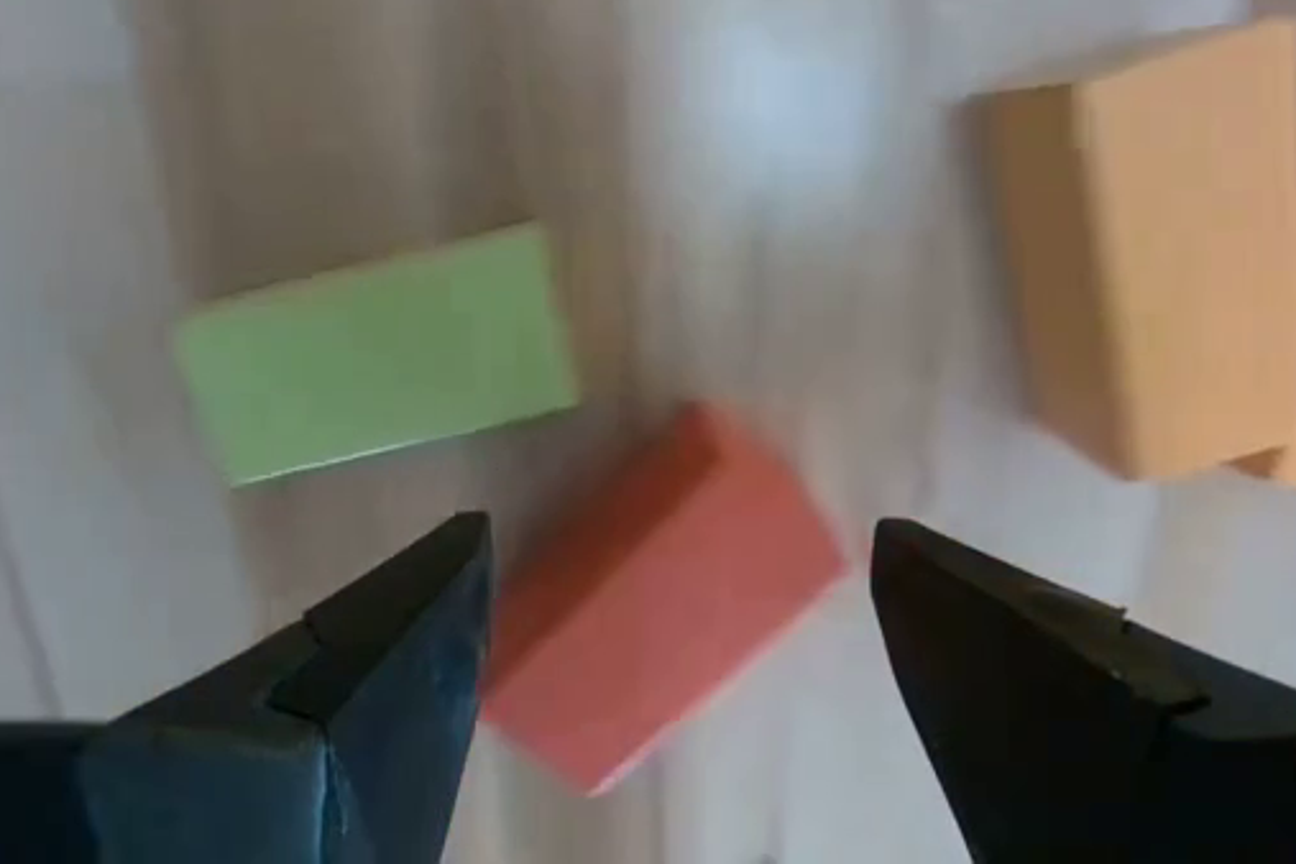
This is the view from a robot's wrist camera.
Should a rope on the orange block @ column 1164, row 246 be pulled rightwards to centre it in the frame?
No
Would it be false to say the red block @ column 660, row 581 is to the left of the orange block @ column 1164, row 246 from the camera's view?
No
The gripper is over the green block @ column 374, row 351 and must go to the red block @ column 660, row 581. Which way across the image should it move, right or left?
Right
